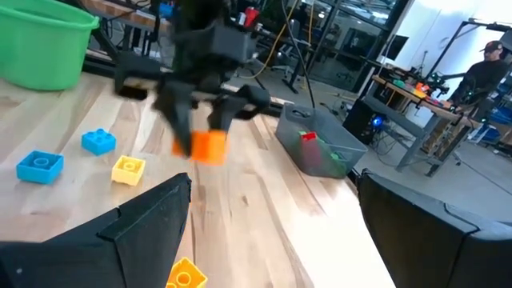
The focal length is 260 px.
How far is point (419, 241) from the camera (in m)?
0.07
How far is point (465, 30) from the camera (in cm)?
373.3
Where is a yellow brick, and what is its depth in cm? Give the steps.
Pixel: (129, 167)
Edge pixels: (113, 167), (141, 173)
Span in pixels = sqrt((141 - 113)^2 + (173 - 167)^2) = 29 px
True span ≈ 3.5 cm
Depth = focal length * true span / span in pixels = 260 * 3.5 / 29 = 31.4 cm
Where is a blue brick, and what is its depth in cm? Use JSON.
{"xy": [40, 168], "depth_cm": 29.1}
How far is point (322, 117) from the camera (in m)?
0.69
